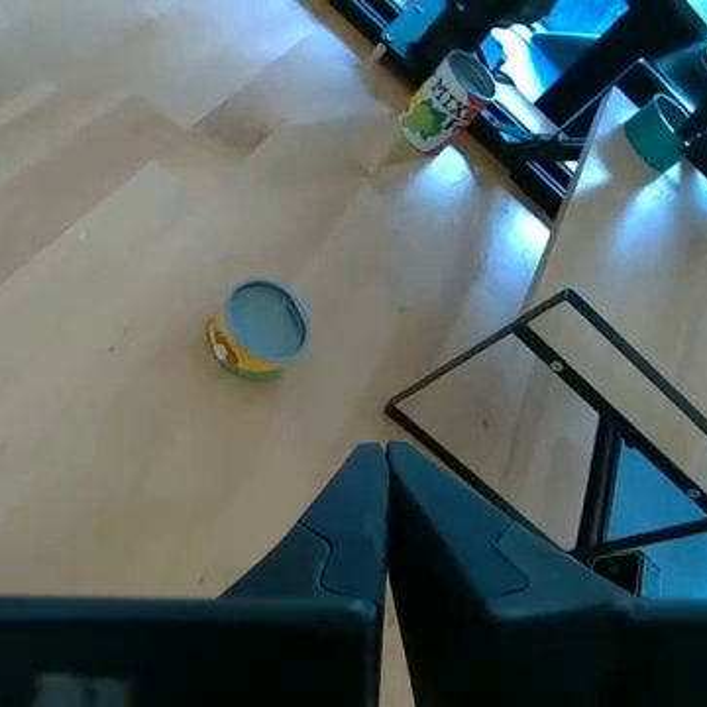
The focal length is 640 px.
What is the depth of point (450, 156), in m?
0.701
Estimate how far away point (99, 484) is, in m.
0.364
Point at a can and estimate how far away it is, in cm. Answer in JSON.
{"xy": [454, 95], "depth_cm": 62.0}
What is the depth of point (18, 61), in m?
0.460
